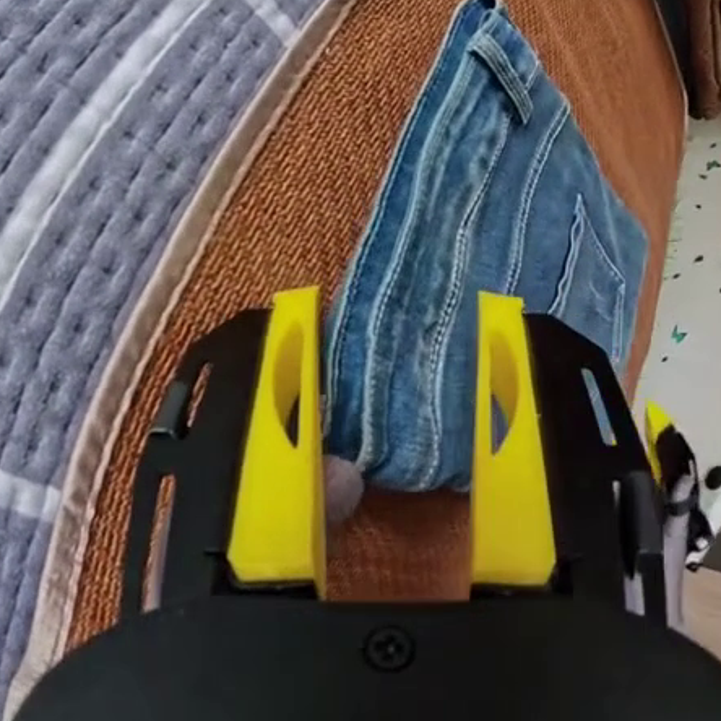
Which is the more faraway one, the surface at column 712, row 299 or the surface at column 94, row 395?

surface at column 712, row 299

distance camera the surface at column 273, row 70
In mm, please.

234

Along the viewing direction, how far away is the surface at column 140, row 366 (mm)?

219

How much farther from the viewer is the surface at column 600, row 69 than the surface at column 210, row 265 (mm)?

328

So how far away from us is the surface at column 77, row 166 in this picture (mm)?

181

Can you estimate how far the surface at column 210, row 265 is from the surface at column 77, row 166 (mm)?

86

